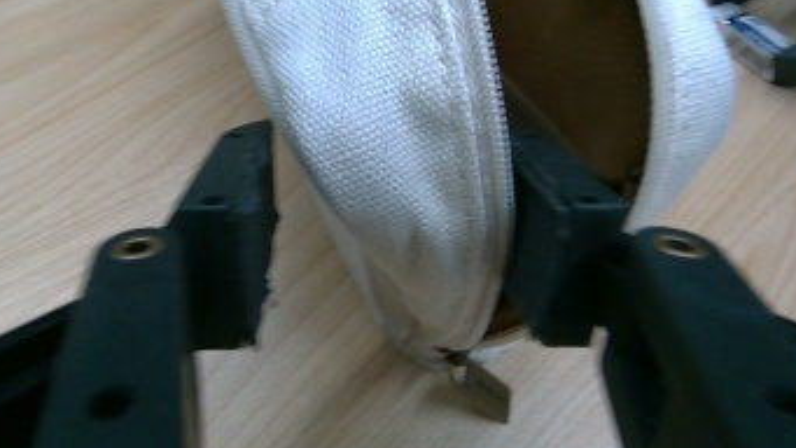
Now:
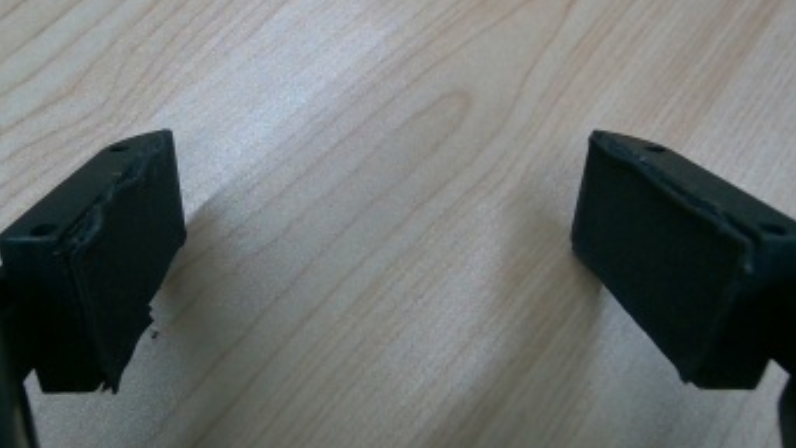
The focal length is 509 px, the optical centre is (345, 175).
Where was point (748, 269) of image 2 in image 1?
on the gripper
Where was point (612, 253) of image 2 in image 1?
on the gripper
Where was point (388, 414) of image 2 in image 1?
out of view
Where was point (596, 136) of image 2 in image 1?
on the gripper
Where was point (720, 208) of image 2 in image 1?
on the gripper
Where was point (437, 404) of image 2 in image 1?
out of view
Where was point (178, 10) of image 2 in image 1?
out of view
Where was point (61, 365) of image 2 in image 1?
on the gripper
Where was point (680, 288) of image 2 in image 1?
on the gripper
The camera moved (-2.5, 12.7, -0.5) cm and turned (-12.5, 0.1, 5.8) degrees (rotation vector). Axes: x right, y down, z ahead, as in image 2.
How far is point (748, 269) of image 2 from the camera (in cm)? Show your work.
Match in image 1: it moves with the camera, so can't triangulate
Depth: about 5.6 cm
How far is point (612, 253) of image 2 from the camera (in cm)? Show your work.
Match in image 1: it moves with the camera, so can't triangulate
Depth: about 8.0 cm
